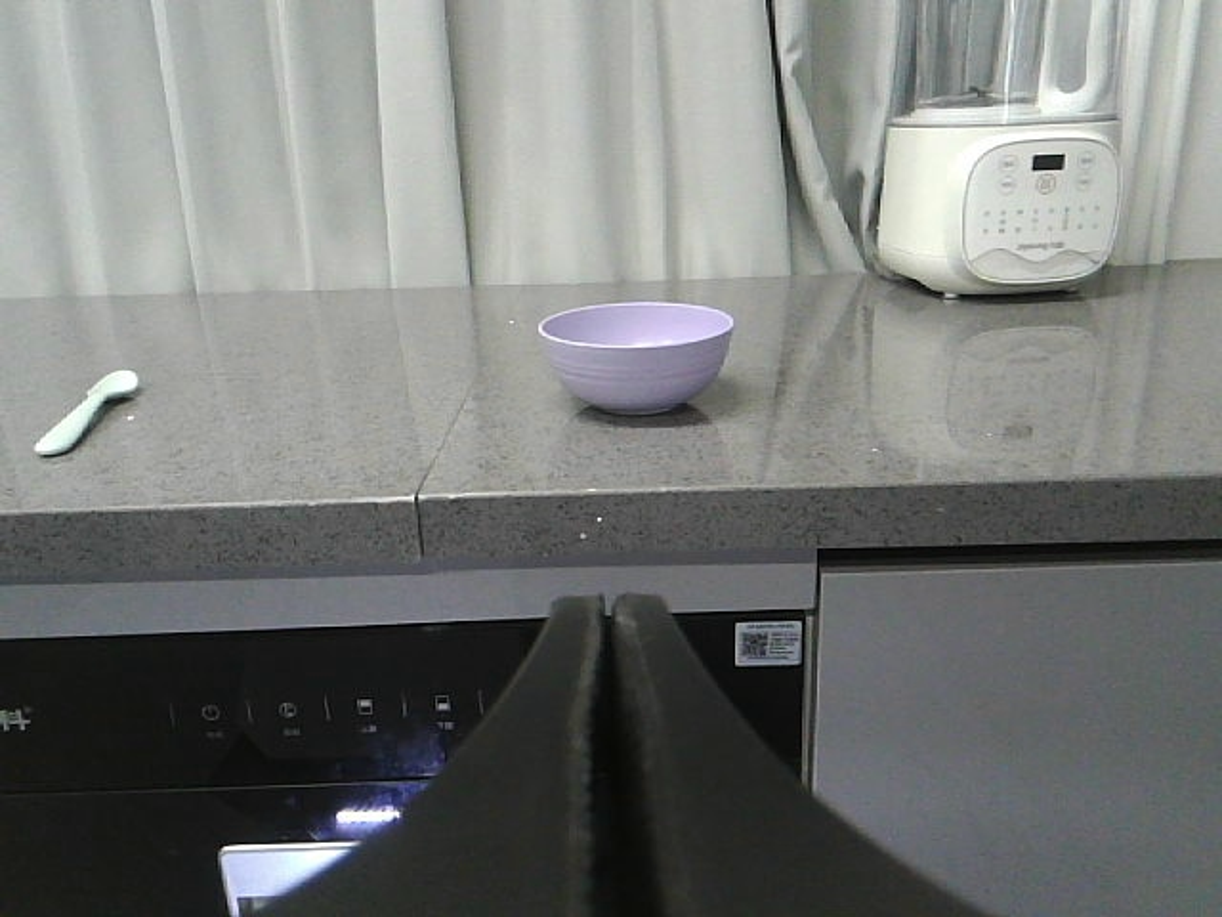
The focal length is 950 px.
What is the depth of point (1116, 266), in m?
1.104
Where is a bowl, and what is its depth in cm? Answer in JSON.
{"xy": [631, 358], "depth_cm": 59.3}
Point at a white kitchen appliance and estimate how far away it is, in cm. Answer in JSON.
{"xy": [1003, 132], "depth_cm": 88.2}
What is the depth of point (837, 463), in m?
0.555
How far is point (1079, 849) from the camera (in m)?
0.618
